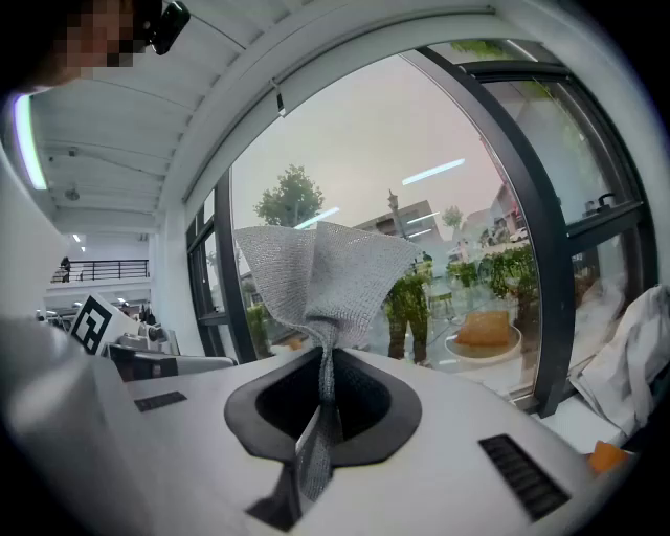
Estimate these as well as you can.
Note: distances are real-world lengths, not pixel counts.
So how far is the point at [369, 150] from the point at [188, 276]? Around 203.7 cm, point to point.
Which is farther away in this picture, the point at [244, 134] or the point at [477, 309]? That would be the point at [244, 134].
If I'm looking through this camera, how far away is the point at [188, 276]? I'd say 139.4 cm.
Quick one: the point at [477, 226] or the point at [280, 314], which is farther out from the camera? the point at [477, 226]
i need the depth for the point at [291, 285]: 11.4 cm or so.
